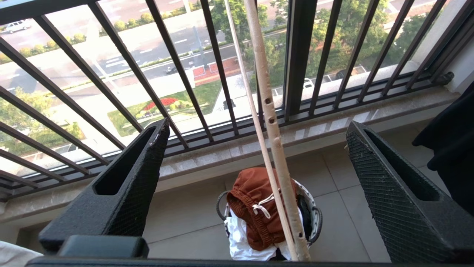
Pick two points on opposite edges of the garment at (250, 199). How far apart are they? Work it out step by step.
Physical size ≈ 30.4 cm
Endpoints: (242, 170), (264, 249)
Size in pixels = sqrt((264 - 242)^2 + (249 - 170)^2) = 82 px
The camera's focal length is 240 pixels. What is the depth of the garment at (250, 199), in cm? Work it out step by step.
Depth = focal length * physical size / size in pixels = 240 * 30.4 / 82 = 89.0 cm
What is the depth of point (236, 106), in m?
1.082
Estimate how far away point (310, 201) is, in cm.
98.6
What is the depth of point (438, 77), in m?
1.199
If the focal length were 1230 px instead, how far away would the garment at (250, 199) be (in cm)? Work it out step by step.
Depth = focal length * physical size / size in pixels = 1230 * 30.4 / 82 = 456.0 cm
